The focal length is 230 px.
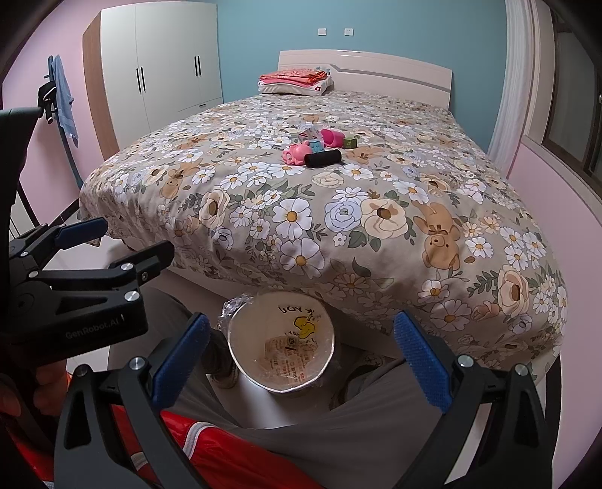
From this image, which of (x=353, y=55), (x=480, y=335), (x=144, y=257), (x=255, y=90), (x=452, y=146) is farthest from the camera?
(x=255, y=90)

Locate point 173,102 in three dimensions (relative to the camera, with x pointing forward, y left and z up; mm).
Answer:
(1815, 1415, 1599)

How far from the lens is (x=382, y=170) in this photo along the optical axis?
49.2 cm

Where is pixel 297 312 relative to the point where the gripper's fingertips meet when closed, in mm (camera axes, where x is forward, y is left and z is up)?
(483, 21, -134)

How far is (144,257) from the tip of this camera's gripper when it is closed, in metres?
0.10

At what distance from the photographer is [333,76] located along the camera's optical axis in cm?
181.0

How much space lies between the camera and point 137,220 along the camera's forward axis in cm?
54.8

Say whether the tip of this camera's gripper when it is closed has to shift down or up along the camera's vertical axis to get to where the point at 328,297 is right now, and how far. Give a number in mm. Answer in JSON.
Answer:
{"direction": "down", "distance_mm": 58}

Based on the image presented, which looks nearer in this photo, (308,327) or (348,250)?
(348,250)

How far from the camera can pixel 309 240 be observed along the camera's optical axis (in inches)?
14.77

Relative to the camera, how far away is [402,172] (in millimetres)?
495

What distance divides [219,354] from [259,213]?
0.43 m

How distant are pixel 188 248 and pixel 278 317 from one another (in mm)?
308

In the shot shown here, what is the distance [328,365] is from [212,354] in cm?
31.2

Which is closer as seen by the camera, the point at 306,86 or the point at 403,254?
the point at 403,254

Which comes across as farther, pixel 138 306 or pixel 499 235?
pixel 499 235

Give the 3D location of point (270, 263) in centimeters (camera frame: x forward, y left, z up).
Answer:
(42.2, 6.3, -2.4)

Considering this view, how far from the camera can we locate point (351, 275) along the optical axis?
36.0 centimetres

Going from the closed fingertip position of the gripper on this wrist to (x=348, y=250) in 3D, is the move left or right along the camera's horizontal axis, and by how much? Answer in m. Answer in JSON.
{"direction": "right", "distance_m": 0.067}

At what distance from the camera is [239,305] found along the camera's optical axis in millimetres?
496

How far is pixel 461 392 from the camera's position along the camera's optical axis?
5.2 centimetres

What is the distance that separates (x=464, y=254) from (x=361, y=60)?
2.27 meters

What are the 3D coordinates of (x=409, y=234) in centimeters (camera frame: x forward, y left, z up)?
(34.1, -16.9, 2.5)

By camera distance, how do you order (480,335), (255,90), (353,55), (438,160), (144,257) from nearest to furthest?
(144,257) < (480,335) < (438,160) < (353,55) < (255,90)

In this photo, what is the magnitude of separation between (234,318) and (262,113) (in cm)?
108.6

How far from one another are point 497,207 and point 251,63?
2.87 metres

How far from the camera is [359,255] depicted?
347 mm
